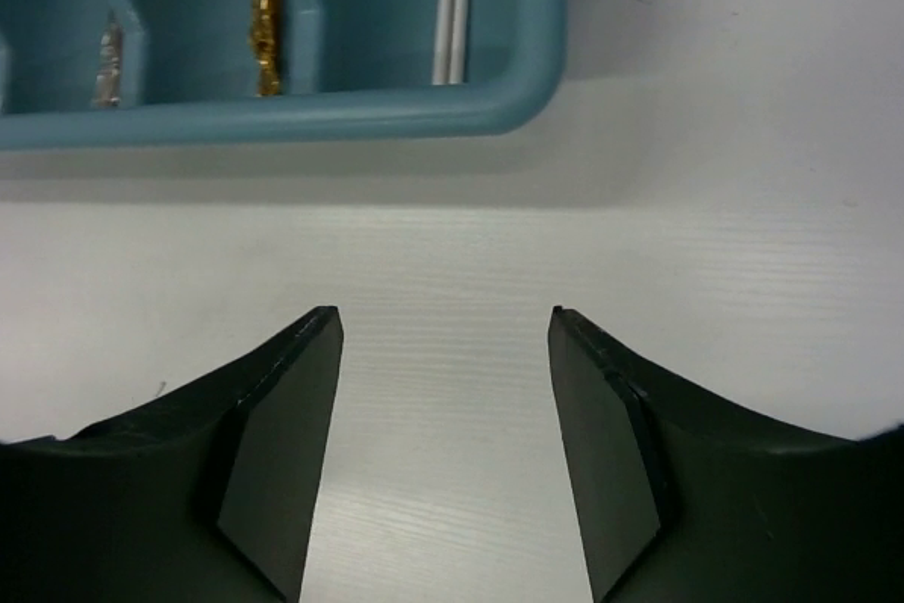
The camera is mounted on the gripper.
**Question:** Coming at the gold spoon near column 265, row 12 from the side nearest the gripper: is that from the right or left in the image?
**Answer:** Right.

**Question:** In the camera's view, would moving the gripper a little to the left bring it sideways nearer to the gold spoon near column 265, row 12?
**Answer:** Yes.

